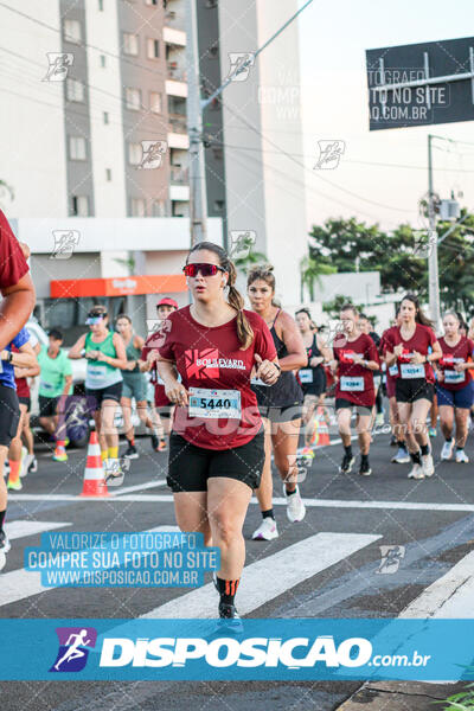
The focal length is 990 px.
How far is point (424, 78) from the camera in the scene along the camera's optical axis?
6785 mm

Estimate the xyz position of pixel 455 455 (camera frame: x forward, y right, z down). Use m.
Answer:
(12.62, 2.80, 1.28)

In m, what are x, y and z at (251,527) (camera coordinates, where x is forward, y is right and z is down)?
(8.16, 0.12, 1.43)

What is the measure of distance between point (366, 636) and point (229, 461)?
1.09m

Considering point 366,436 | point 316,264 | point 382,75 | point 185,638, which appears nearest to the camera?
point 185,638

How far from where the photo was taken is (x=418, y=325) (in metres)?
11.1

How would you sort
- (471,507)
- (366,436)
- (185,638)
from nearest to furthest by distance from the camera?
(185,638)
(471,507)
(366,436)

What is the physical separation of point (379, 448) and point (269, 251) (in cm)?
4185

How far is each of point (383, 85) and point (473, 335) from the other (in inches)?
289

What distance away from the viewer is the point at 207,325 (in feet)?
16.6

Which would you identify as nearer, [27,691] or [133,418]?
[27,691]

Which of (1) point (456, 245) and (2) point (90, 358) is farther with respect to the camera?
(1) point (456, 245)

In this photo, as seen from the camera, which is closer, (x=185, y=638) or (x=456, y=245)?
(x=185, y=638)

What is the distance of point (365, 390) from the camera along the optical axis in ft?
38.0

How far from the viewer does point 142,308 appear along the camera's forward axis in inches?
1561

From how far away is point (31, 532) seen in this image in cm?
831

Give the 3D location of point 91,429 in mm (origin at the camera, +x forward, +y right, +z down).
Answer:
(16094, -2367, 1208)

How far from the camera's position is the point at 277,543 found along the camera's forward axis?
748 centimetres

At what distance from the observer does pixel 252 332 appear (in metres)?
5.03

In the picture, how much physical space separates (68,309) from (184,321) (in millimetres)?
30197

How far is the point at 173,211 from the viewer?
55.3 meters

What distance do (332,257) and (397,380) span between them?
55582mm

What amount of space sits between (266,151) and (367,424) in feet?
154
